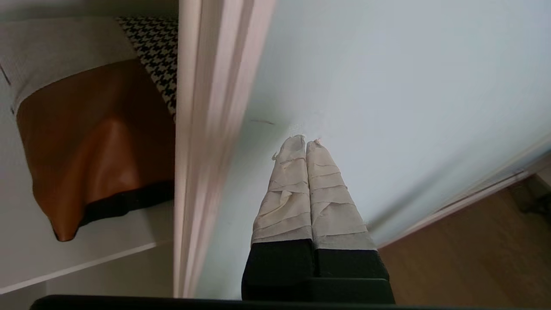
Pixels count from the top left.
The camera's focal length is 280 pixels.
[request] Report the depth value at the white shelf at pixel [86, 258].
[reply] ~0.377 m.
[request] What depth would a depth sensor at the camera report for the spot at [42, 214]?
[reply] ~0.390 m.
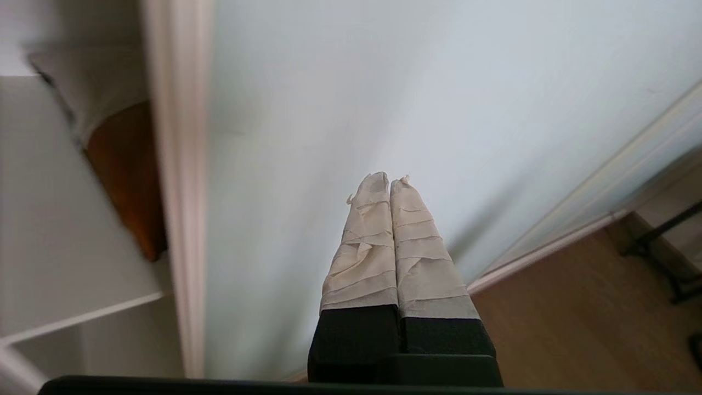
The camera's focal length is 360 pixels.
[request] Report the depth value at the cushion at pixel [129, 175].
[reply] ~0.455 m.
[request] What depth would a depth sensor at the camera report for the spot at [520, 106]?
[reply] ~0.371 m.
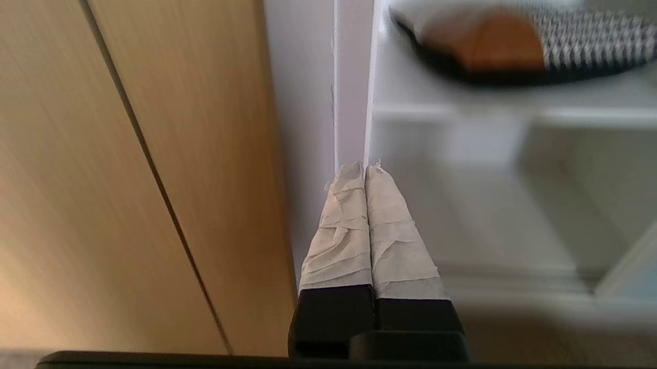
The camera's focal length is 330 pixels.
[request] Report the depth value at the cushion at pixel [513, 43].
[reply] ~0.595 m.
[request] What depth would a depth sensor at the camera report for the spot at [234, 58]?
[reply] ~0.299 m.
